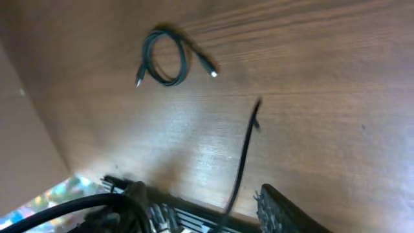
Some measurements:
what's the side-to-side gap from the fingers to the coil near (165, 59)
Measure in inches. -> Approximately 2.6in to the left.
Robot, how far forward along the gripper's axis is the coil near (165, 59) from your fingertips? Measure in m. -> 0.271m forward.
